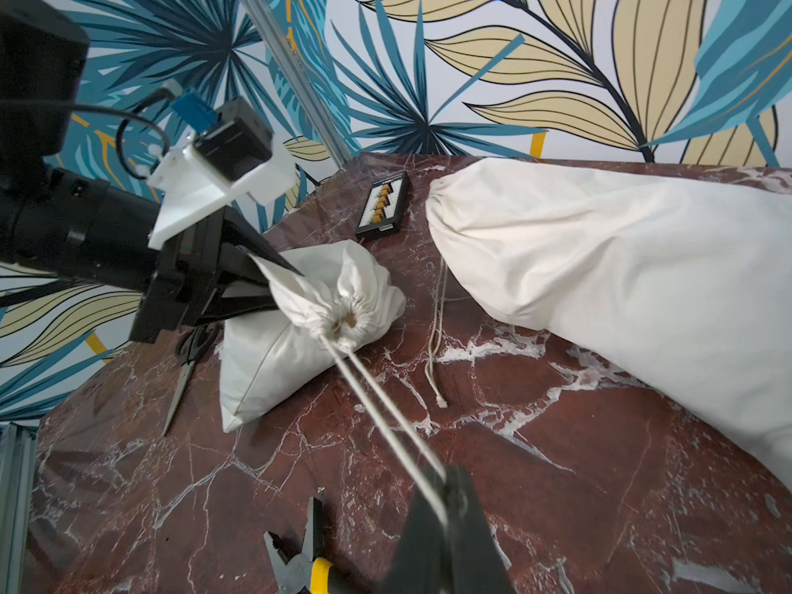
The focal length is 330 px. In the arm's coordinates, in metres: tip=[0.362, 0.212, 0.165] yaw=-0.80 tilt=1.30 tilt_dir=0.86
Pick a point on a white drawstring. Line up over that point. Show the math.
White drawstring: at (436, 335)
Going straight down, the gripper lands at: (445, 482)
Offset right in the picture: about -0.059 m
Offset up in the picture: about 0.185 m
Picture right, in the arm's axes = (cos(yaw), sin(yaw)) = (cos(-0.80), sin(-0.80)) = (0.697, -0.717)
Picture up, in the arm's axes = (-sin(yaw), cos(yaw)) = (0.717, 0.697)
Move = offset right * picture right + offset up * picture up = -0.059 * (0.697, -0.717) + 0.185 * (0.717, 0.697) = (0.092, 0.171) m
New position = tip + move = (0.362, 0.212) + (0.092, 0.171) = (0.454, 0.383) m
Distance to move = sqrt(0.092^2 + 0.171^2) = 0.194 m
Lined up to begin with (within 0.02 m)? 0.194 >= 0.02, so no
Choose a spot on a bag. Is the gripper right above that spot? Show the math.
Bag: at (344, 302)
Going straight down, the gripper lands at: (445, 482)
Offset right in the picture: about -0.108 m
Offset up in the picture: about 0.159 m
Picture right, in the arm's axes = (cos(yaw), sin(yaw)) = (cos(-0.80), sin(-0.80)) = (0.697, -0.717)
Picture up, in the arm's axes = (-sin(yaw), cos(yaw)) = (0.717, 0.697)
Move = offset right * picture right + offset up * picture up = -0.108 * (0.697, -0.717) + 0.159 * (0.717, 0.697) = (0.039, 0.188) m
New position = tip + move = (0.362, 0.212) + (0.039, 0.188) = (0.401, 0.400) m
Distance to move = sqrt(0.039^2 + 0.188^2) = 0.192 m
Lined up (within 0.02 m)? 0.192 >= 0.02, so no
